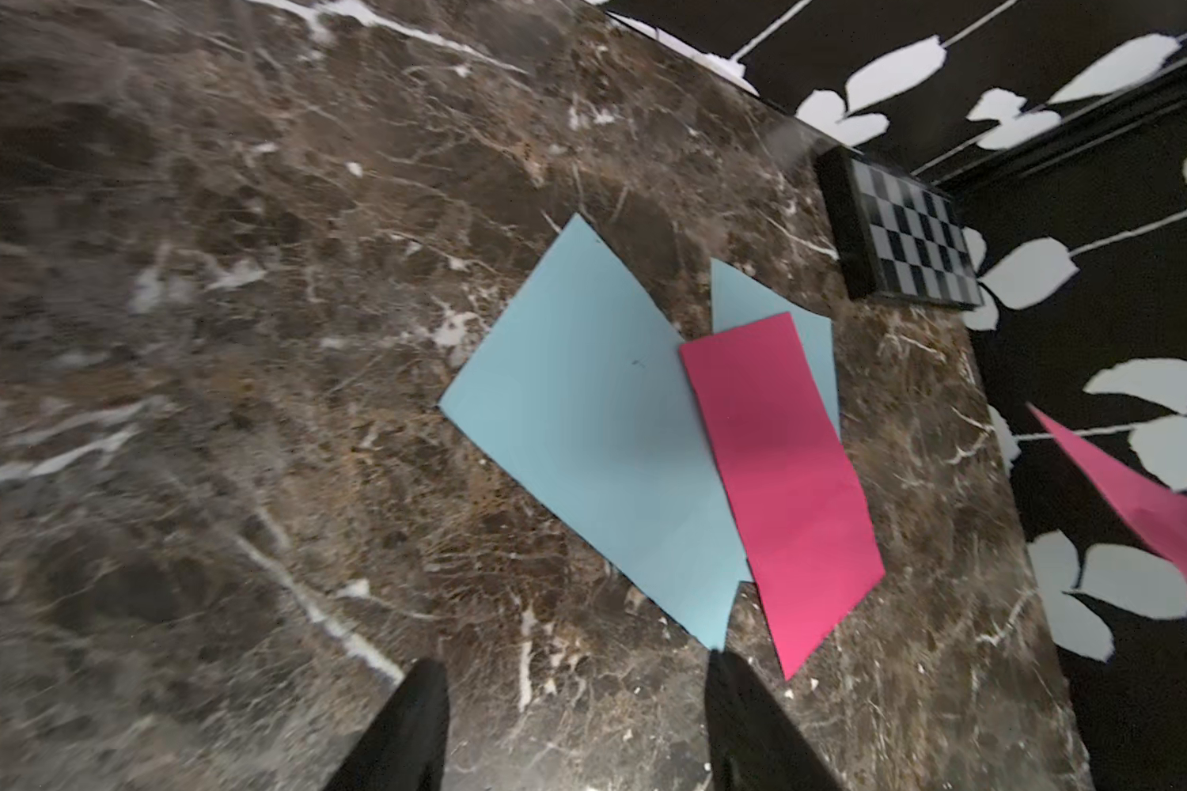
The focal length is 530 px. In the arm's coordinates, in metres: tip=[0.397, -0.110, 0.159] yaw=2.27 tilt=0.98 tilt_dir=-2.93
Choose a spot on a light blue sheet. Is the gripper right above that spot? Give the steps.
Light blue sheet: at (589, 423)
Going straight down, the gripper lands at: (360, 629)
Gap right in the picture ≈ 0.108 m
Gap up in the picture ≈ 0.093 m
Picture right, in the arm's axes = (cos(yaw), sin(yaw)) = (cos(2.27), sin(2.27)) = (-0.644, 0.765)
Picture up, in the arm's axes = (-sin(yaw), cos(yaw)) = (-0.765, -0.644)
Move = gap right × picture right + gap up × picture up = 0.108 × (-0.644, 0.765) + 0.093 × (-0.765, -0.644) = (-0.141, 0.023) m
Goal = tip + move = (0.397, -0.110) + (-0.141, 0.023) = (0.256, -0.087) m
Distance to move = √((-0.141)² + 0.023²) = 0.143 m
Lined up (within 0.02 m)? 0.143 ≥ 0.02, so no
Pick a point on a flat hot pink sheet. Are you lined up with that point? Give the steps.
Flat hot pink sheet: at (778, 482)
Going straight down, the gripper lands at: (360, 629)
Gap right in the picture ≈ 0.272 m
Gap up in the picture ≈ 0.078 m
Picture right, in the arm's axes = (cos(yaw), sin(yaw)) = (cos(2.27), sin(2.27)) = (-0.644, 0.765)
Picture up, in the arm's axes = (-sin(yaw), cos(yaw)) = (-0.765, -0.644)
Move = gap right × picture right + gap up × picture up = 0.272 × (-0.644, 0.765) + 0.078 × (-0.765, -0.644) = (-0.235, 0.158) m
Goal = tip + move = (0.397, -0.110) + (-0.235, 0.158) = (0.162, 0.048) m
Distance to move = √((-0.235)² + 0.158²) = 0.283 m
Lined up (within 0.02 m)? 0.283 ≥ 0.02, so no
